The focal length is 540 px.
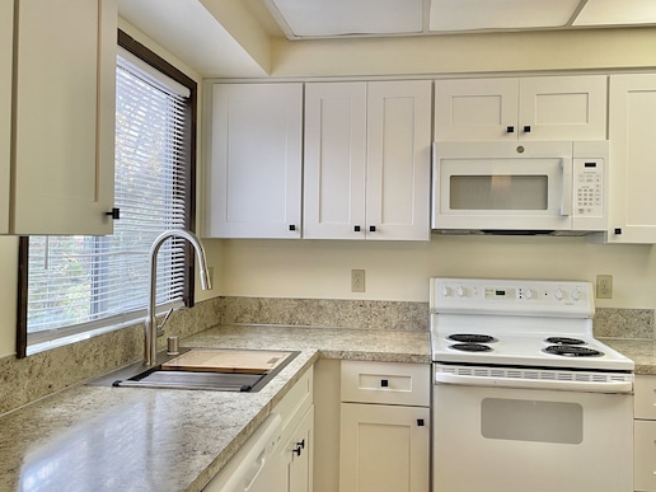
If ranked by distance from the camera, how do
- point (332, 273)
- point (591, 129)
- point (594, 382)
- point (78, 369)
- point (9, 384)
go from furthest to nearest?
1. point (332, 273)
2. point (591, 129)
3. point (594, 382)
4. point (78, 369)
5. point (9, 384)

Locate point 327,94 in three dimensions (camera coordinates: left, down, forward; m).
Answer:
(0.00, -0.72, 2.57)

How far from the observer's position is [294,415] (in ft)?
6.27

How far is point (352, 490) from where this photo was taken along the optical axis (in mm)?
2299

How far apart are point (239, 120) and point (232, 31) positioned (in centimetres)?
59

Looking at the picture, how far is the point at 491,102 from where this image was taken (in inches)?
96.7

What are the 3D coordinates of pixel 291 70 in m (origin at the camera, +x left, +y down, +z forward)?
(0.17, -0.85, 2.59)

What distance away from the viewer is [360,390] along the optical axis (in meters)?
2.29

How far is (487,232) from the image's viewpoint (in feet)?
8.32

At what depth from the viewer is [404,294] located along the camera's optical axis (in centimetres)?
280

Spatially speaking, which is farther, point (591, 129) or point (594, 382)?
point (591, 129)

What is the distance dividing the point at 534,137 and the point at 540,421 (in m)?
1.22

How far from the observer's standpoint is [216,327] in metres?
2.81

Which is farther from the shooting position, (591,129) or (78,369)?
(591,129)

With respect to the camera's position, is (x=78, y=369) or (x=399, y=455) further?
(x=399, y=455)

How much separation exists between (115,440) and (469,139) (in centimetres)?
191

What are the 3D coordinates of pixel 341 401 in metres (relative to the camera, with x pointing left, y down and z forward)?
(-0.06, 0.66, 2.30)

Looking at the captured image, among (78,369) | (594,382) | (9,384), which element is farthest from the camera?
(594,382)

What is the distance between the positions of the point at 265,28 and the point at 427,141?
3.01 feet

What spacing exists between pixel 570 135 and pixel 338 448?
171 centimetres

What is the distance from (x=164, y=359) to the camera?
2.06m

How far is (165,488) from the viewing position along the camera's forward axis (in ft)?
3.24

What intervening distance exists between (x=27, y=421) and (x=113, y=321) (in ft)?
2.04
